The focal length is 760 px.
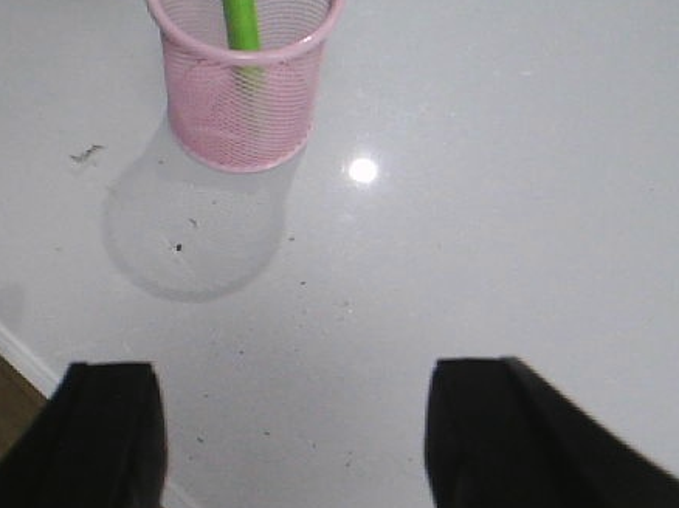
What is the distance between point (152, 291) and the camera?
36.7cm

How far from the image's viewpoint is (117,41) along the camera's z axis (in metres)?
0.43

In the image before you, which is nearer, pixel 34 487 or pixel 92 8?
pixel 34 487

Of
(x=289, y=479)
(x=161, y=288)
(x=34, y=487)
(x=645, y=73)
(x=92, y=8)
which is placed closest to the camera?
(x=34, y=487)

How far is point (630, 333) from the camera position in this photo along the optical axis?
39.2cm

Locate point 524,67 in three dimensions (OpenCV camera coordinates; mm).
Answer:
(109, -111, 459)

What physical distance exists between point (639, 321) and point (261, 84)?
220mm

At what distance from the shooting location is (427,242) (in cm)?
39.9

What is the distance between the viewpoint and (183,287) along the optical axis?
14.59 inches

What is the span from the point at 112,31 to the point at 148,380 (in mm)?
373

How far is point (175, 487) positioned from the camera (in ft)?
1.08

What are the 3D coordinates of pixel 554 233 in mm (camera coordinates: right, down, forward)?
(112, -11, 411)

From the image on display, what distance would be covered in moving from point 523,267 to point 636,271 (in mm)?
58

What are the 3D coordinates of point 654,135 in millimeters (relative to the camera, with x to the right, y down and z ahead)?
(178, -68, 448)

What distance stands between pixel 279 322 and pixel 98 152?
0.443ft

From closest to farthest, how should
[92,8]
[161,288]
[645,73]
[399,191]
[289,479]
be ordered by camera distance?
[289,479] → [161,288] → [399,191] → [92,8] → [645,73]

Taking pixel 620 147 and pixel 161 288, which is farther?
pixel 620 147

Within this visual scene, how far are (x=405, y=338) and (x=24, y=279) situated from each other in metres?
0.19

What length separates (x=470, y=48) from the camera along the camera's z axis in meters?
0.46

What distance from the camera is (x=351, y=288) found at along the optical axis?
382 millimetres

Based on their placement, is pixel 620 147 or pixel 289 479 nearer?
pixel 289 479

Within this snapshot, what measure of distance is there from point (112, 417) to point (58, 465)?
0.01 m

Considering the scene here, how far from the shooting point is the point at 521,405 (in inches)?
4.14
